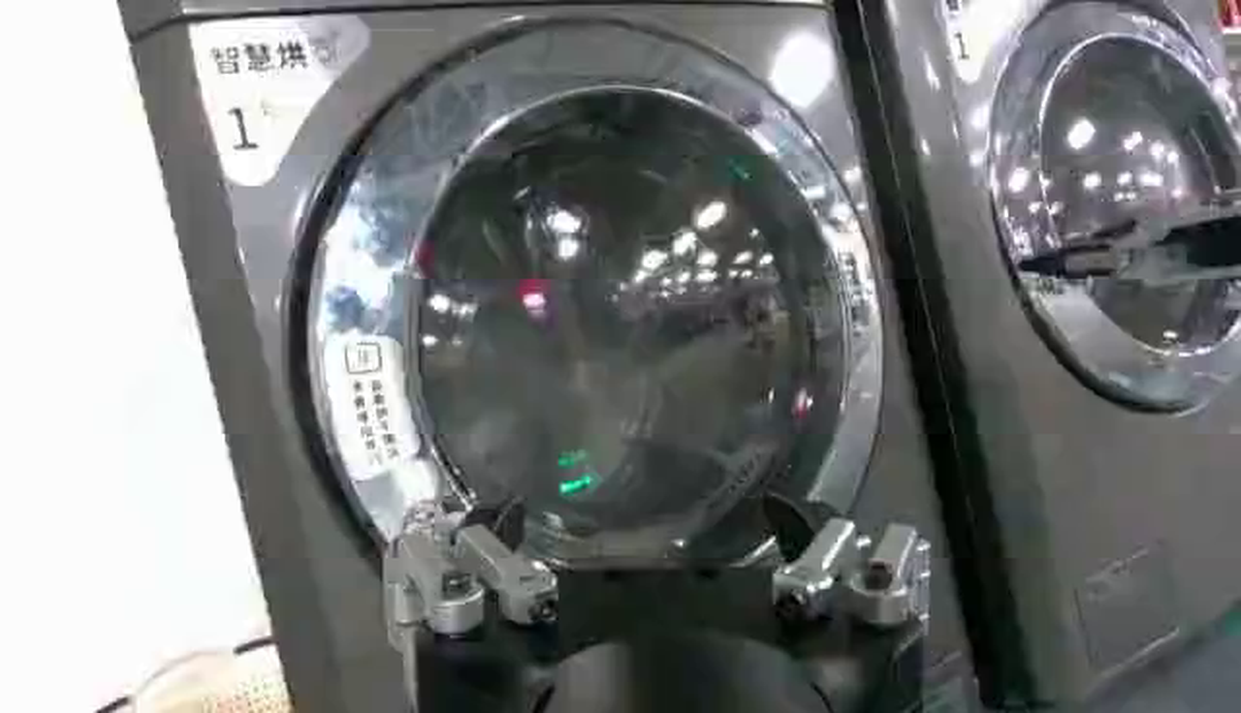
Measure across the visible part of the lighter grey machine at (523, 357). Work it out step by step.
Physical size ≈ 65.2 cm
Edge pixels: (223, 419), (886, 283)
Size in the image = sqrt((886 - 223)^2 + (419 - 283)^2) = 677 px
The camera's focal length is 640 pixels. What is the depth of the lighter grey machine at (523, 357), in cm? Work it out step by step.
Distance = focal length * physical size / size in the image = 640 * 65.2 / 677 = 61.6 cm
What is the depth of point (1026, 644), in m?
0.752
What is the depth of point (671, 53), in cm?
64.2
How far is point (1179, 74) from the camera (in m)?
0.901
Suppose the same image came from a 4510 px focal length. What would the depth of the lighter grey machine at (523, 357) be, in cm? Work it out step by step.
Distance = focal length * physical size / size in the image = 4510 * 65.2 / 677 = 434.3 cm
